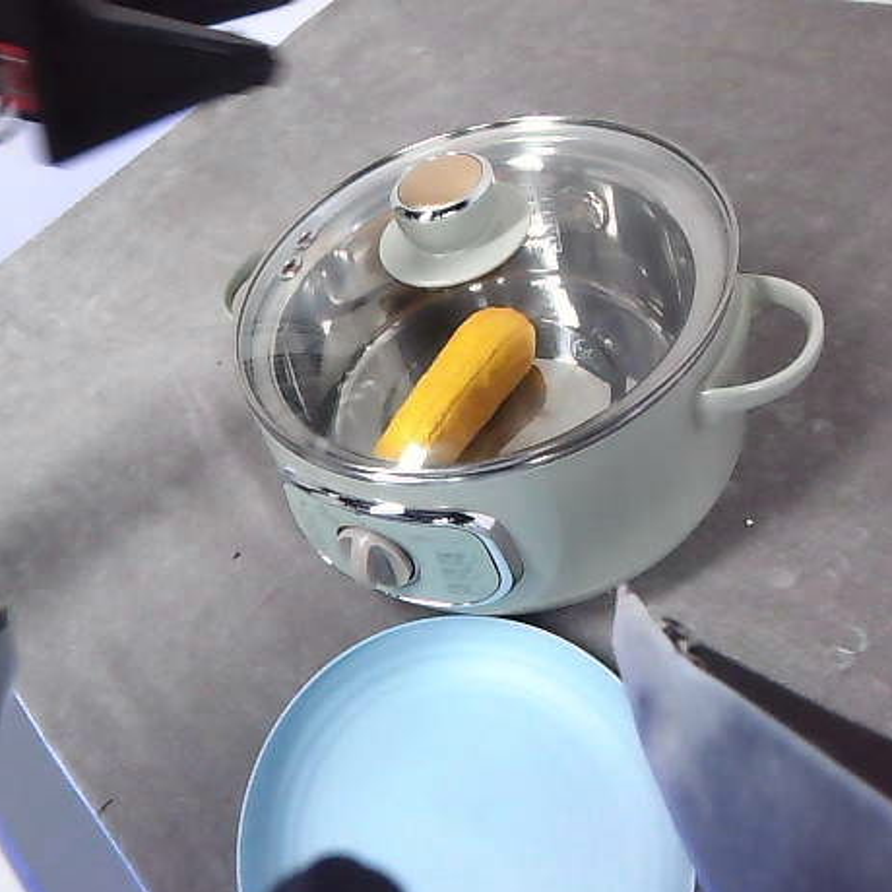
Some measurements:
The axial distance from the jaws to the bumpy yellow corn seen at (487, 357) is 33.4 cm.
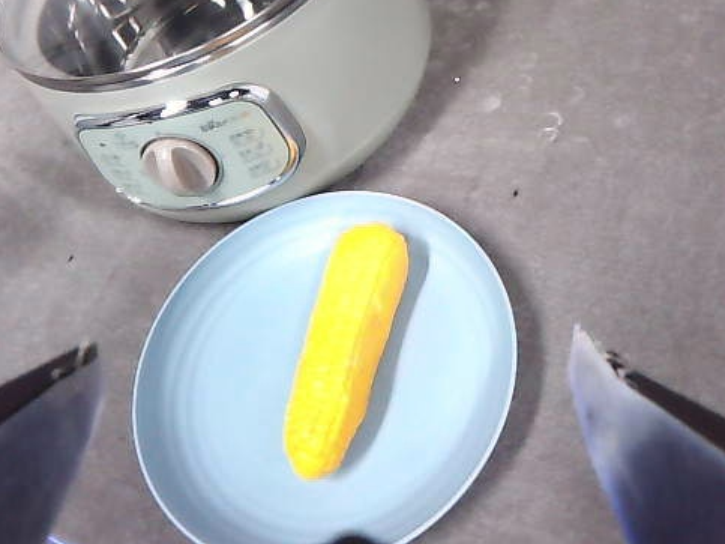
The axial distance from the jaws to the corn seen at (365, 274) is 19.4 cm.
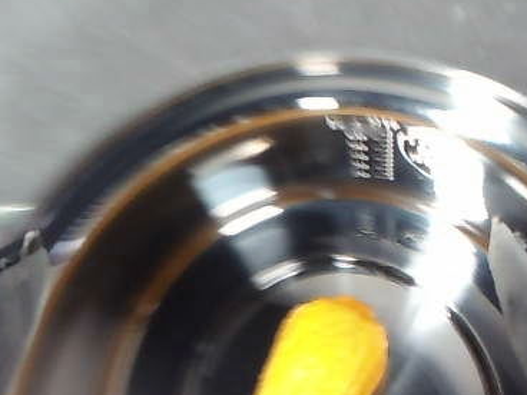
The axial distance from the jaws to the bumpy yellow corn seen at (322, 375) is 7.2 cm.
